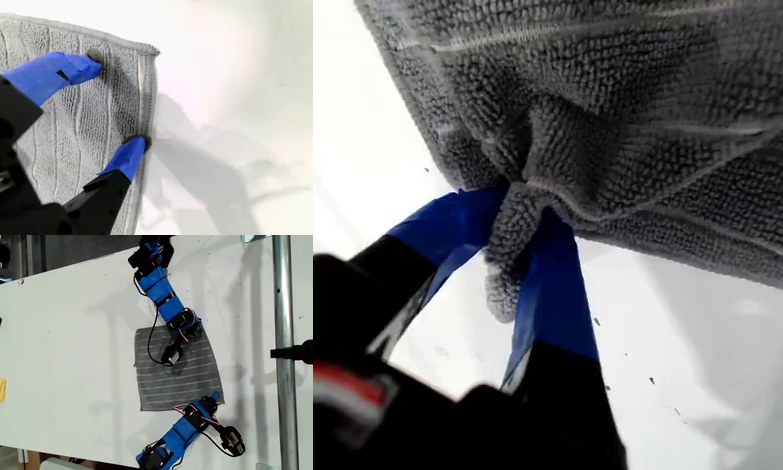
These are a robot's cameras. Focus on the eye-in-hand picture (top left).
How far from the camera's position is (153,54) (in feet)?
0.410

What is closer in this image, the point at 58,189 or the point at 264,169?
the point at 264,169

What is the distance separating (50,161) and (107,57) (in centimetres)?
11.1

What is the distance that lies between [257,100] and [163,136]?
59 millimetres

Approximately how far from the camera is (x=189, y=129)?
0.439 feet

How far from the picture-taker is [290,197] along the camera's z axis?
0.416 feet

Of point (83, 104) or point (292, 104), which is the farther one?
point (83, 104)

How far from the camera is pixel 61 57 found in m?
0.109

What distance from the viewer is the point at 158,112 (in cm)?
13.7

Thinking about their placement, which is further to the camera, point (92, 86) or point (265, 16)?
point (92, 86)

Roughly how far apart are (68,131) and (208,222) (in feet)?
0.397

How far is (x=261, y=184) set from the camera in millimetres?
130

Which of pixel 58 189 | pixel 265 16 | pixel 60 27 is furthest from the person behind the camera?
pixel 58 189

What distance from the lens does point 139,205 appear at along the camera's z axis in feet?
0.551

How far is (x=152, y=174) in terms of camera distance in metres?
0.155

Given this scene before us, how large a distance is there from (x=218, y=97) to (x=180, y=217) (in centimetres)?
9.2

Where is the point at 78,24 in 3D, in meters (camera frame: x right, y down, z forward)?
(-0.049, -0.057, 0.136)

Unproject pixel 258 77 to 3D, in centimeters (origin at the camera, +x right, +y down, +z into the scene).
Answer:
(5.0, -2.0, 11.1)

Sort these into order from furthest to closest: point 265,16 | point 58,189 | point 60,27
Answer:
point 58,189 → point 60,27 → point 265,16

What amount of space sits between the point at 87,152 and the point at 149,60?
0.087m

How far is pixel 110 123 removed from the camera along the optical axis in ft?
0.499

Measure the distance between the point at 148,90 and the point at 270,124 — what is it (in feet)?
0.231

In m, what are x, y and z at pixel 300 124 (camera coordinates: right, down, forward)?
(0.072, 0.003, 0.112)
